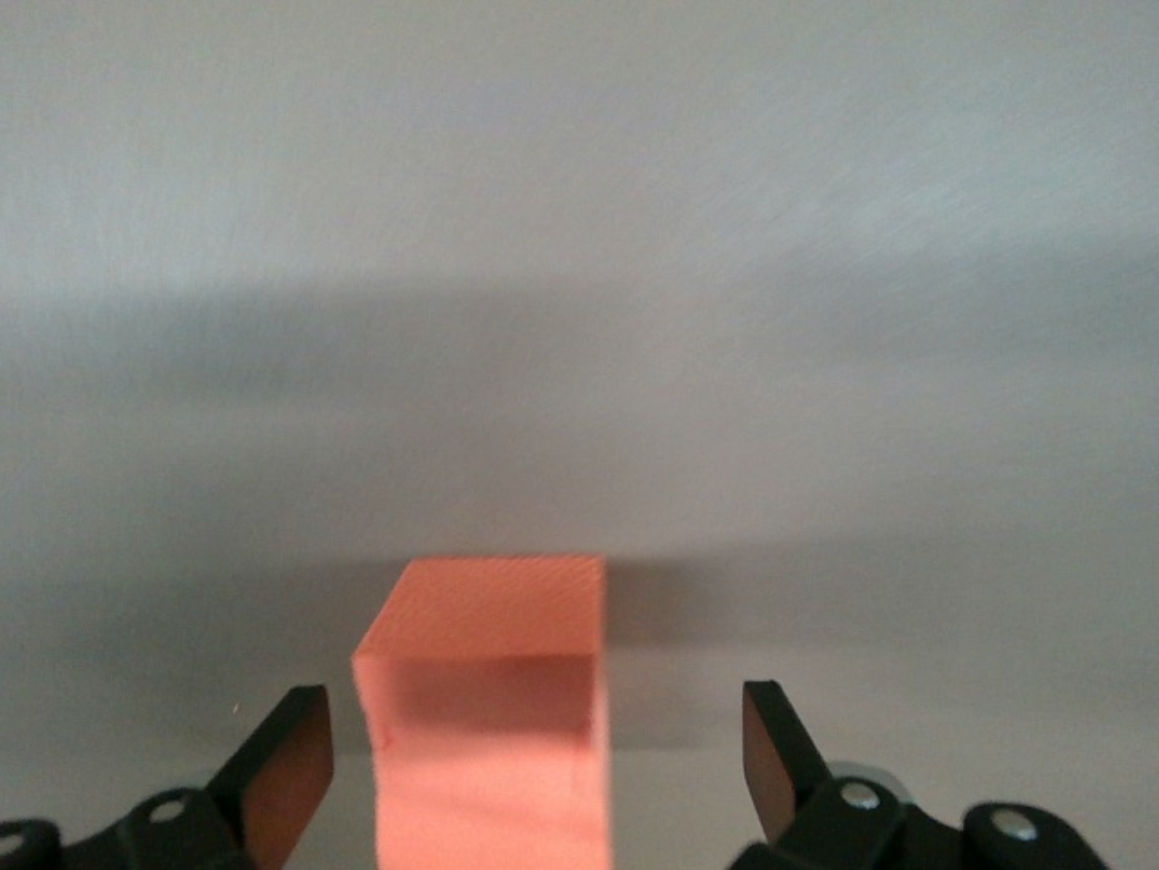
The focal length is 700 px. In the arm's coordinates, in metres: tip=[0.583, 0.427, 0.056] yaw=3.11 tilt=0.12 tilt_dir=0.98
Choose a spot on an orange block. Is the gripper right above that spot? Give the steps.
Orange block: pixel (480, 657)
Spot straight below the gripper: (538, 691)
Offset right in the picture ≈ -0.013 m
Offset up in the picture ≈ 0.009 m
Picture right, in the arm's axes = (cos(yaw), sin(yaw)) = (cos(3.11), sin(3.11)) = (-1.000, 0.032)
Picture up, in the arm's axes = (-sin(yaw), cos(yaw)) = (-0.032, -1.000)
Move = offset right × picture right + offset up × picture up = -0.013 × (-1.000, 0.032) + 0.009 × (-0.032, -1.000) = (0.013, -0.009) m
New position = tip + move = (0.583, 0.427) + (0.013, -0.009) = (0.596, 0.418) m
Distance to move = √(0.013² + (-0.009)²) = 0.016 m
Lined up (within 0.02 m)? 0.016 < 0.02, so yes
